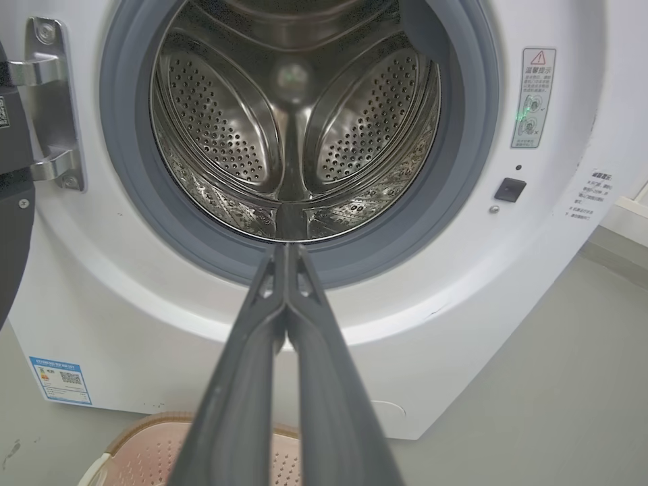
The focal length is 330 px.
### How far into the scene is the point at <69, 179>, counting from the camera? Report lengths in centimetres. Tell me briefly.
The point at <69, 179> sits about 28.8 centimeters away.

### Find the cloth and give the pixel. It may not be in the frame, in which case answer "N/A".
N/A

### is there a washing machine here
yes

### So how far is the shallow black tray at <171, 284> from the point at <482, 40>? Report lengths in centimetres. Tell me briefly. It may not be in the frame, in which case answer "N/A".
N/A

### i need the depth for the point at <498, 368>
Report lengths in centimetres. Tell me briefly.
Depth: 80.8 centimeters.

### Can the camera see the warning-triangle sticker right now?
yes

